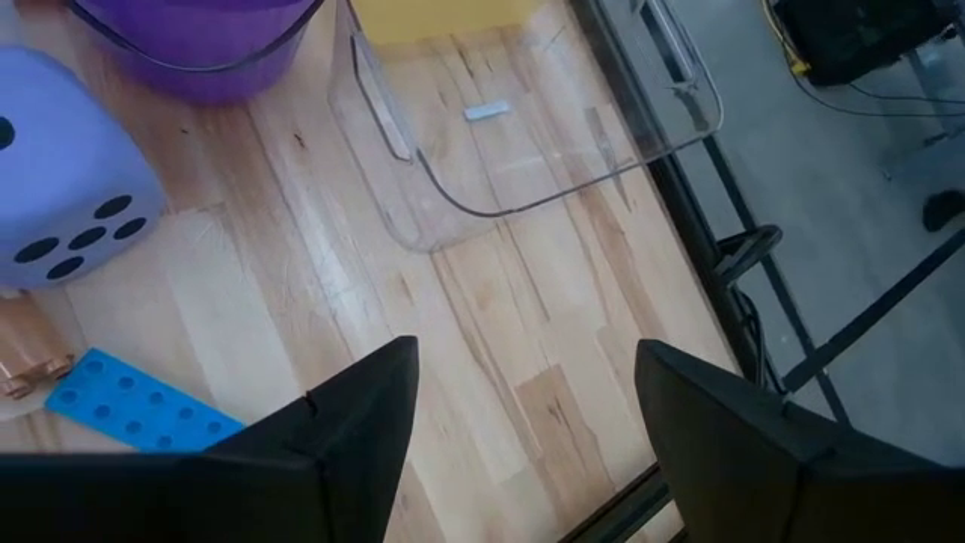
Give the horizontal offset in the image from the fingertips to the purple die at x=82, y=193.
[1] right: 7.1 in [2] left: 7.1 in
2
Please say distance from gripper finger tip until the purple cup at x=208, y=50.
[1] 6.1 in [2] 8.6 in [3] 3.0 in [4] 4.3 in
2
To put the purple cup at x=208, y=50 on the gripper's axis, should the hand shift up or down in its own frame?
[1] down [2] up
2
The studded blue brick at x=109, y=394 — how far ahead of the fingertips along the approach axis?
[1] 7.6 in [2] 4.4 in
2
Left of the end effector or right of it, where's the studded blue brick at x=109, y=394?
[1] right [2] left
2
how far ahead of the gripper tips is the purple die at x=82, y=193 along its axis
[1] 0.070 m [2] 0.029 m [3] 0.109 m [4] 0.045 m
3
